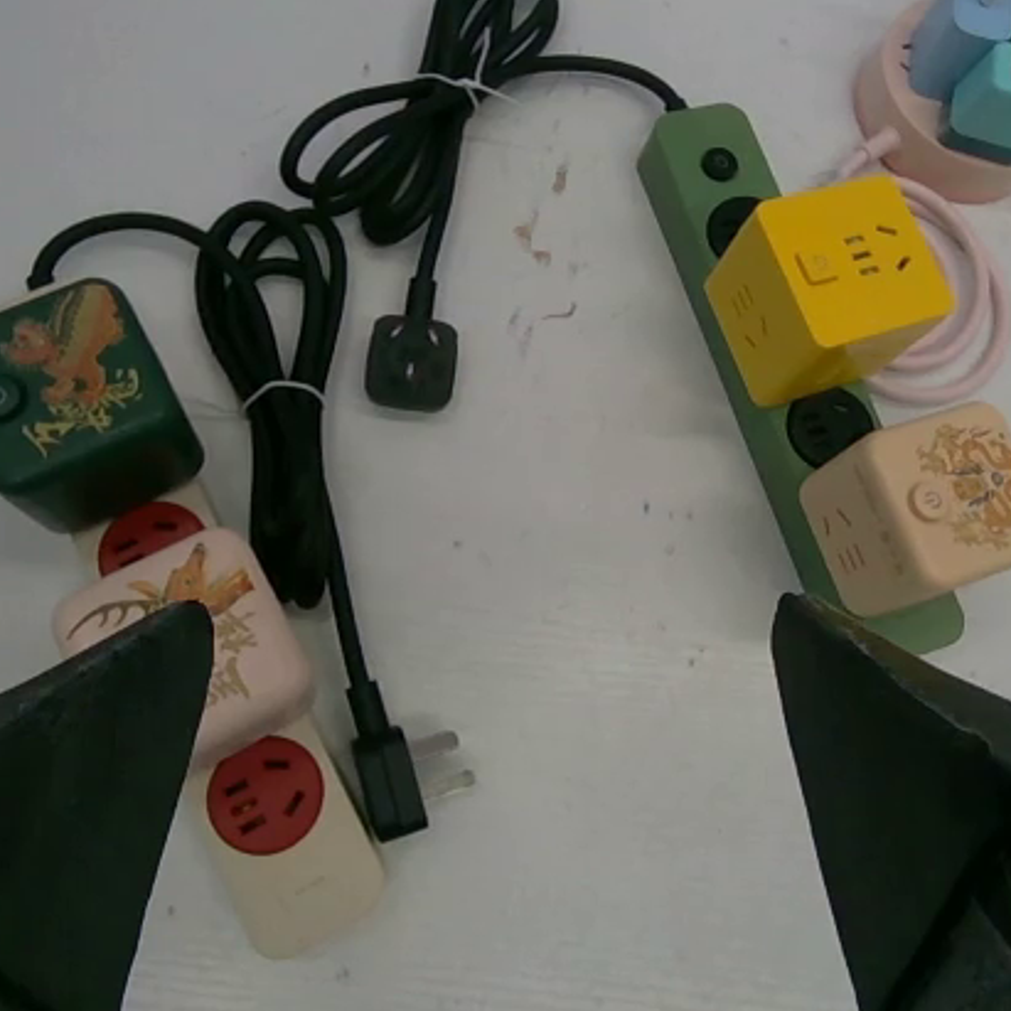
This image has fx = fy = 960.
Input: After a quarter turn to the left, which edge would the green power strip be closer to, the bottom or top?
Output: top
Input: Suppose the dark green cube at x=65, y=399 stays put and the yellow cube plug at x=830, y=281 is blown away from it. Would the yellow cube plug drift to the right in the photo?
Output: yes
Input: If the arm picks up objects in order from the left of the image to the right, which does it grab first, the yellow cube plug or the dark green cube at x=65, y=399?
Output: the dark green cube
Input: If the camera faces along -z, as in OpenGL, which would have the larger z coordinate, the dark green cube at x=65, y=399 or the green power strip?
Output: the dark green cube
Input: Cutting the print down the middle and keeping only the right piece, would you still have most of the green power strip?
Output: yes
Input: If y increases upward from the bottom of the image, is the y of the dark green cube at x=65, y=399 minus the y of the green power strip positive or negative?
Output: negative
